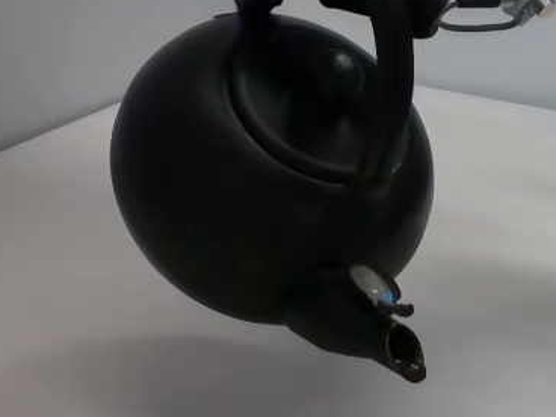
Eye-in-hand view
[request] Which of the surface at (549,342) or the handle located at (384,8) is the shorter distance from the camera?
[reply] The handle located at (384,8).
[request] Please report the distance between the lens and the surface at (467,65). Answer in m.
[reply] 0.87m.
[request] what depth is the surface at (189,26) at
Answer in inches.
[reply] 34in.
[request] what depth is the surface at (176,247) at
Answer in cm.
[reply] 33cm.
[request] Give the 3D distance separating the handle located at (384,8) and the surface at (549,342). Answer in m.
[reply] 0.23m.
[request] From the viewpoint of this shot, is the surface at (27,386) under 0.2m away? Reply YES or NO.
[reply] NO.
